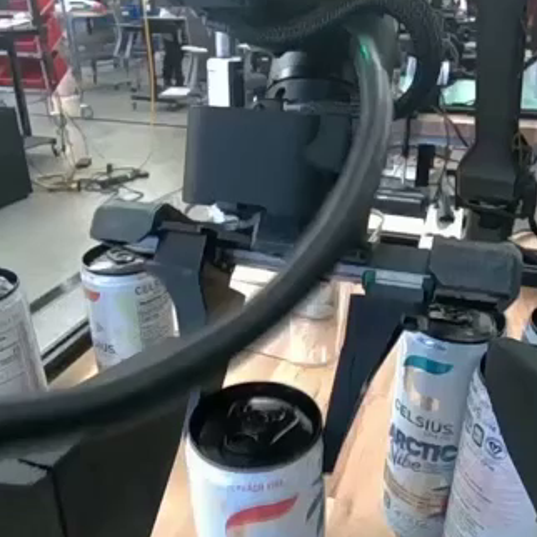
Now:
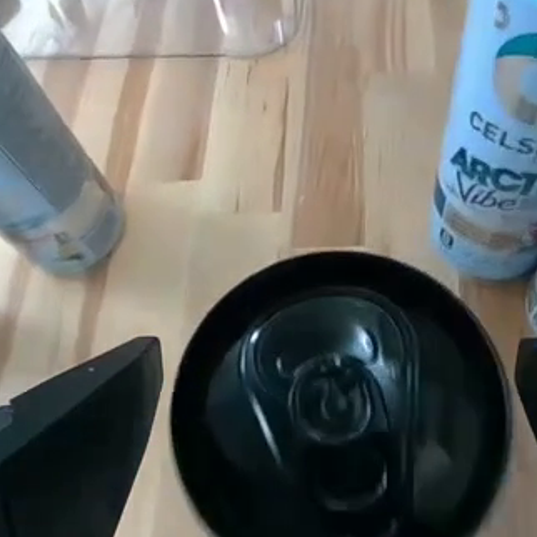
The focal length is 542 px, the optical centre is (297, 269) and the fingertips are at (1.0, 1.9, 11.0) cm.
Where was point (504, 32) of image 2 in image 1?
[407, 354]
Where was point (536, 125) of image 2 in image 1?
[422, 408]
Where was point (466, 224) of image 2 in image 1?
[395, 483]
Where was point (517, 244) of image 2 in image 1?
[427, 507]
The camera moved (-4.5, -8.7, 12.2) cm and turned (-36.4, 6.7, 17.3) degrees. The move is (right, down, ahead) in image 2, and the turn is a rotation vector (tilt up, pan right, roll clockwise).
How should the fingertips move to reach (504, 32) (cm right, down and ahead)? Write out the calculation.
In image 1: (407, 354)
Lens distortion: small
With the camera's turn undone = (407, 354) rotated by (36.4, -6.7, -17.3) degrees = (316, -39)
Parallax in x = 316 − 504 = -188 px
Pixels from centre = 316 − 297 = 19 px
Depth = (focal length × move right − pixels from centre × move ahead) ÷ parallax = (542 × (-4.5) − 19 × 12.2) ÷ (-188) = (-2439 − 231.8) ÷ (-188) = -2670.8 ÷ (-188) = 14.2 cm
Right of the camera = (x − centre x) × depth ÷ focal length = (504 − 297) × 14.2 ÷ 542 = 5.4 cm
Down from the camera = (y − centre y) × depth ÷ focal length = (32 − 269) × 14.2 ÷ 542 = -6.2 cm
Offset = (right, down, depth) − fingertips = (5.4, -6.2, 14.2) − (1.0, 1.9, 11.0) = (4.4, -8.1, 3.2) cm
Between the fingers? no
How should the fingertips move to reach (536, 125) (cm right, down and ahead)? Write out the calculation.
In image 1: (422, 408)
Lens distortion: small
With the camera's turn undone = (422, 408) rotated by (36.4, -6.7, -17.3) degrees = (343, 19)
Parallax in x = 343 − 536 = -193 px
Pixels from centre = 343 − 297 = 46 px
Depth = (focal length × move right − pixels from centre × move ahead) ÷ parallax = (542 × (-4.5) − 46 × 12.2) ÷ (-193) = (-2439 − 561.2) ÷ (-193) = -3000.2 ÷ (-193) = 15.5 cm
Right of the camera = (x − centre x) × depth ÷ focal length = (536 − 297) × 15.5 ÷ 542 = 6.8 cm
Down from the camera = (y − centre y) × depth ÷ focal length = (125 − 269) × 15.5 ÷ 542 = -4.1 cm
Offset = (right, down, depth) − fingertips = (6.8, -4.1, 15.5) − (1.0, 1.9, 11.0) = (5.8, -6.0, 4.5) cm
Between the fingers? no
